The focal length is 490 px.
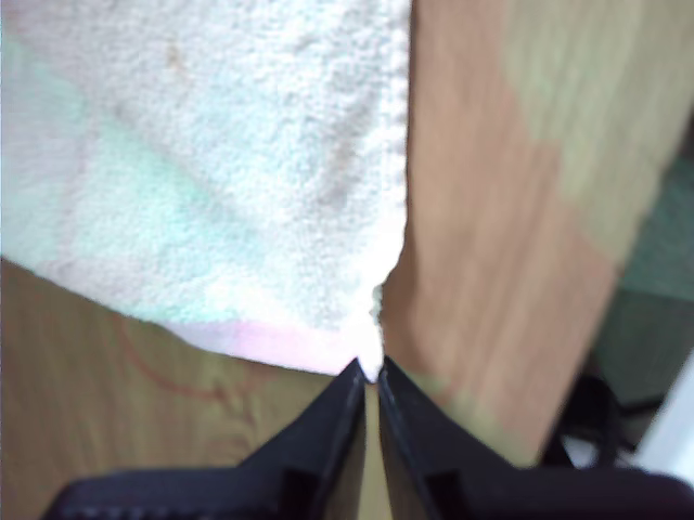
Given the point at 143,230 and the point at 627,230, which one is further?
the point at 143,230

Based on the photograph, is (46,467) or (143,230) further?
(46,467)

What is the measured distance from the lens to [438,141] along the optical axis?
0.116 m

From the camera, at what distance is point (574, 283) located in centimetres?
12.5

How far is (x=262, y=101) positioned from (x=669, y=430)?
0.154 meters

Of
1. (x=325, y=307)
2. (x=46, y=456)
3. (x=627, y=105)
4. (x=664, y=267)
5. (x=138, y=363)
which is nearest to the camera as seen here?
(x=627, y=105)

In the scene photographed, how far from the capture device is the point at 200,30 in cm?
11.5

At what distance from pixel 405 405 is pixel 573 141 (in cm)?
6.9

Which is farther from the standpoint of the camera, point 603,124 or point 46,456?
point 46,456

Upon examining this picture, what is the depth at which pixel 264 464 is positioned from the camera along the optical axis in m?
0.079

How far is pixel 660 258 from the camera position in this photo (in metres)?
0.914

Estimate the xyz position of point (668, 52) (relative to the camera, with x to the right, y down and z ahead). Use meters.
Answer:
(0.062, -0.043, 0.098)

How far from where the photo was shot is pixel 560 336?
0.437ft

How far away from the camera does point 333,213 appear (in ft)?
0.430

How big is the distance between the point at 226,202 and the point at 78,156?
4.1 cm

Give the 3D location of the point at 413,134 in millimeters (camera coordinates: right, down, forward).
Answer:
(14, -31, 117)

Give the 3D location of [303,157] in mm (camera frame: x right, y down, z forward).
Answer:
(-13, -28, 127)

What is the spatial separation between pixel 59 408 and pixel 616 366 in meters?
1.093

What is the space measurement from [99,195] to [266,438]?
10.2 cm

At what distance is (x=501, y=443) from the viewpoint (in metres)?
0.156

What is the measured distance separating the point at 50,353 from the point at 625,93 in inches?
7.98

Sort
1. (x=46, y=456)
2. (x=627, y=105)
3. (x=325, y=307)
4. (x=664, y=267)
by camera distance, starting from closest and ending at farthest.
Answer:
(x=627, y=105)
(x=325, y=307)
(x=46, y=456)
(x=664, y=267)

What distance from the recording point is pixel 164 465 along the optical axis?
20.5 cm
